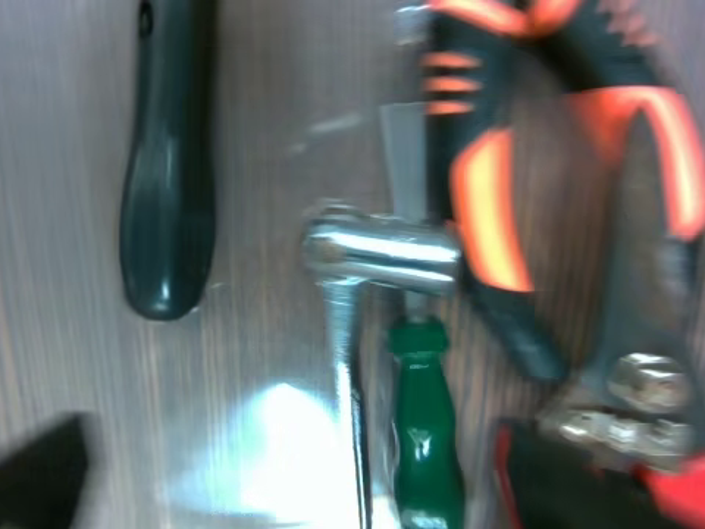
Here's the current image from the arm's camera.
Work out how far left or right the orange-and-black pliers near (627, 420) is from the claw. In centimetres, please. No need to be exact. Right by 8 centimetres.
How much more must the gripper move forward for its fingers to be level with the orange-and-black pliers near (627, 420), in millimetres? About 13 millimetres.
